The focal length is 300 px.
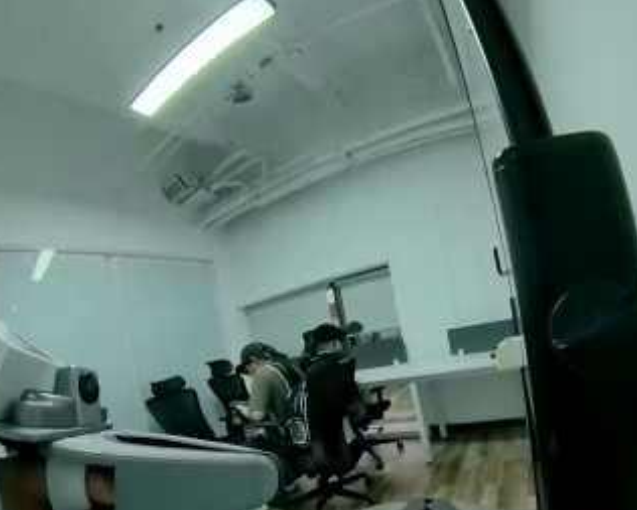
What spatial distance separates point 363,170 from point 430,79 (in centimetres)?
118.0

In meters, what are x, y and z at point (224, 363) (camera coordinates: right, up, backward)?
(-0.982, -1.030, -3.037)

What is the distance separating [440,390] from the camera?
96.75 inches

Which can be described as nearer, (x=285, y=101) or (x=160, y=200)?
(x=285, y=101)

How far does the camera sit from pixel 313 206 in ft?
11.986

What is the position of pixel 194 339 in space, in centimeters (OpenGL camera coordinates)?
(-145.7, -89.2, -353.1)

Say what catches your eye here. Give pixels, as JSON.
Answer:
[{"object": "black frame post", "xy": [575, 337]}]

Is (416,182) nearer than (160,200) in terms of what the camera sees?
Yes

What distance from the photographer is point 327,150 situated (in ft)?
10.433

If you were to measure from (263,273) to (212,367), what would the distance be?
51.05 inches

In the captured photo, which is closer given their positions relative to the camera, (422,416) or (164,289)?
(422,416)

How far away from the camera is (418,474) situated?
1.730 metres

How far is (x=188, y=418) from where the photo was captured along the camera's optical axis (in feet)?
8.765

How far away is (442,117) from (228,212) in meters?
2.557

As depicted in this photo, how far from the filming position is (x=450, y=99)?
9.887 feet

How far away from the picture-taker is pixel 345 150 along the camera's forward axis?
3.068 metres

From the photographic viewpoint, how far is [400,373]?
224.3cm

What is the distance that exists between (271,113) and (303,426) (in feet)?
10.448
